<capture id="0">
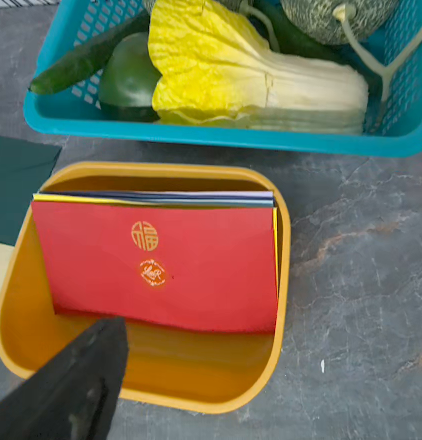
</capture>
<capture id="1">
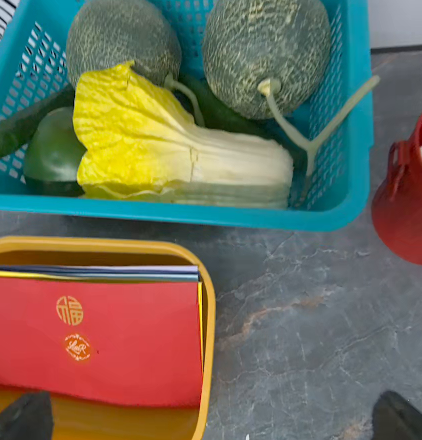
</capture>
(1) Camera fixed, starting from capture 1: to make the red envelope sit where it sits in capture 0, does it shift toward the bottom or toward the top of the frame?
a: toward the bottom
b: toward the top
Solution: b
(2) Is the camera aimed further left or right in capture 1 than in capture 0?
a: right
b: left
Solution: a
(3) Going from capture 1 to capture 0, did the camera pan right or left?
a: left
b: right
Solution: a
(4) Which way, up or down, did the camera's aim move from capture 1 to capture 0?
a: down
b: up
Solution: a
